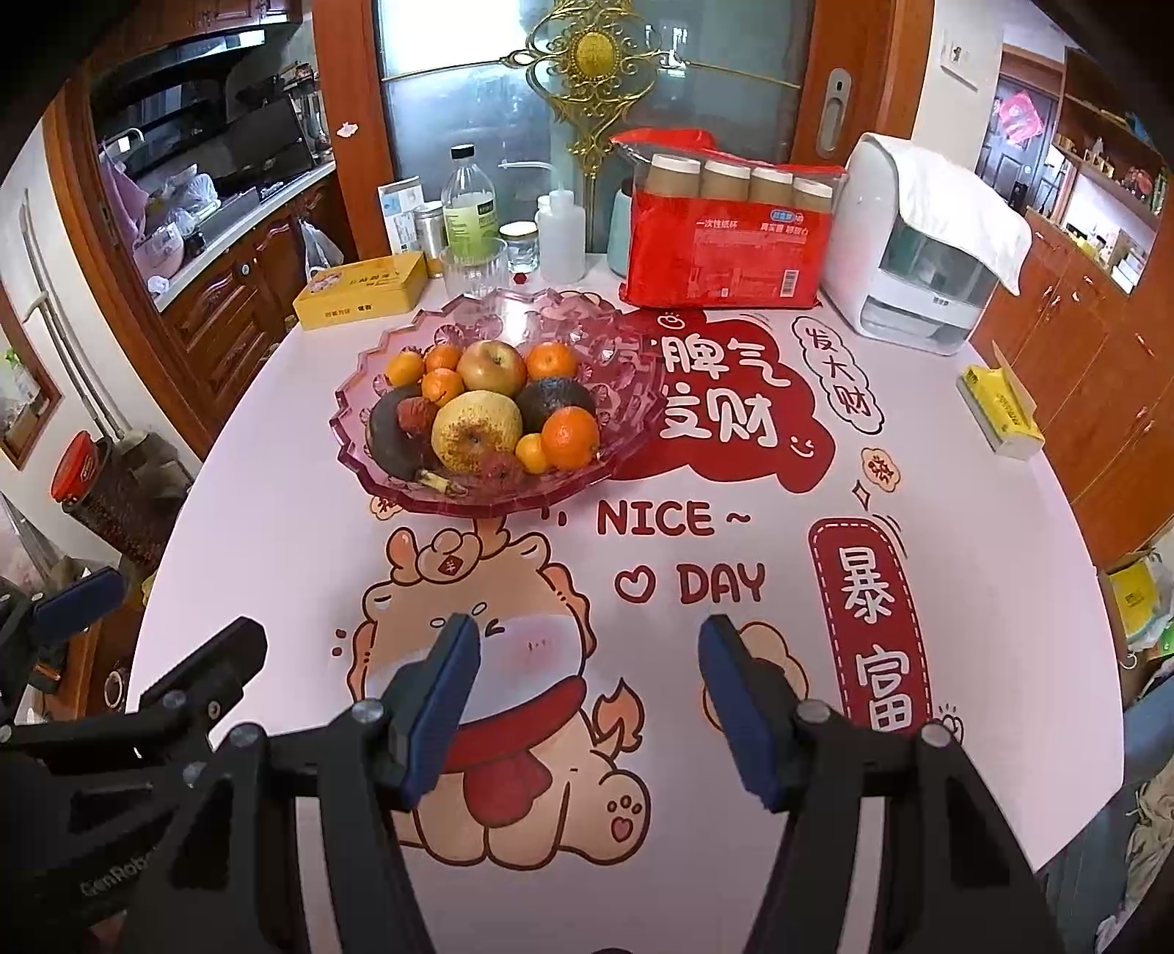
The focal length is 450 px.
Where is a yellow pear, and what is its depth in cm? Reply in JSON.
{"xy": [475, 431], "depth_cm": 32.2}
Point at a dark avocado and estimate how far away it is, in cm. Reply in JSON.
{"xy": [555, 401], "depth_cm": 34.4}
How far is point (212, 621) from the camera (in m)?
0.284
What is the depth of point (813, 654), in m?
0.290
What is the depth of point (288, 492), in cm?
36.1
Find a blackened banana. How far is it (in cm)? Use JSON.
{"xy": [389, 441], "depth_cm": 31.0}
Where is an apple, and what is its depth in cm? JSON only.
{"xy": [494, 365], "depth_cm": 37.1}
